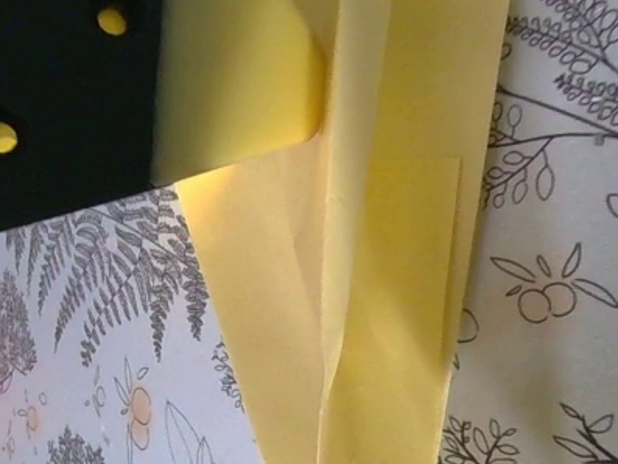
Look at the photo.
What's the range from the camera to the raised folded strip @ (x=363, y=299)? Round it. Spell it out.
eleven centimetres
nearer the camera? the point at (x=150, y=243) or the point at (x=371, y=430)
the point at (x=371, y=430)
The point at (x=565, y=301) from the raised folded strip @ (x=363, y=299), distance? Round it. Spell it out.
three centimetres
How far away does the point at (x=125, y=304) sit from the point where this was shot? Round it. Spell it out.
eighteen centimetres
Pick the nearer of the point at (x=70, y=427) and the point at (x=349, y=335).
the point at (x=349, y=335)
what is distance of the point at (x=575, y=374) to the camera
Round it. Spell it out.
eight centimetres
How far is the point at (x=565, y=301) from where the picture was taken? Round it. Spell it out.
nine centimetres
